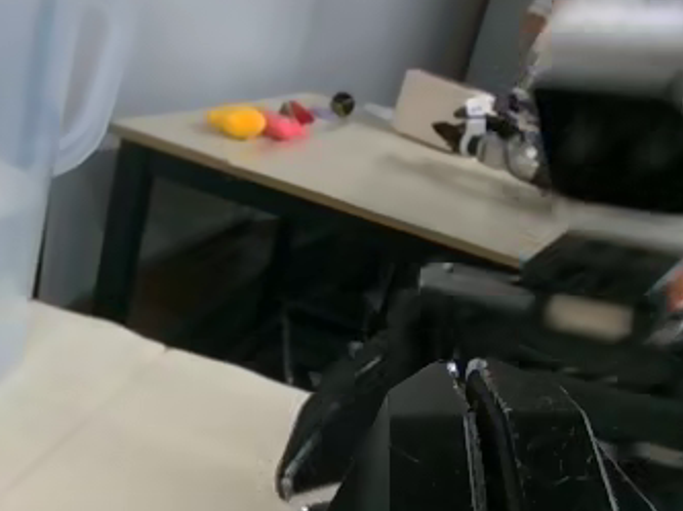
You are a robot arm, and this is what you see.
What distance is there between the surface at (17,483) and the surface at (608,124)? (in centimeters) Around 38 centimeters
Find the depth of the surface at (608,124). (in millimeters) Around 183 millimeters
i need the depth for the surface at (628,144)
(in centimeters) Around 18 centimeters
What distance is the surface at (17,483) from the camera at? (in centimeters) Around 44 centimeters
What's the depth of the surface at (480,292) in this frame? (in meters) Around 0.19 meters
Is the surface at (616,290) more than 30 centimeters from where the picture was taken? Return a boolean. False
